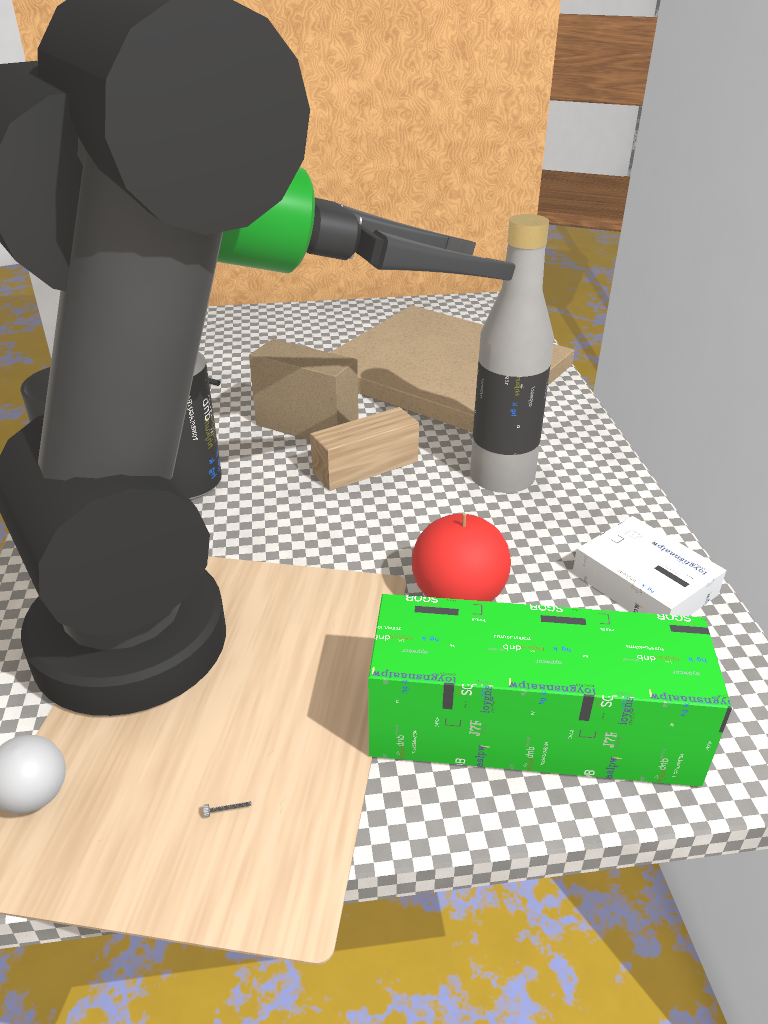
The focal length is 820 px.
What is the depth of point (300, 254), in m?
0.499
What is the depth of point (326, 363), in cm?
76.7
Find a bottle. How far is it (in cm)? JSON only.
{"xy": [514, 367], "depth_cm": 66.2}
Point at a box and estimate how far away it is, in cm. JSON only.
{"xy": [302, 388], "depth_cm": 77.3}
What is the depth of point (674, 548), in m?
0.630
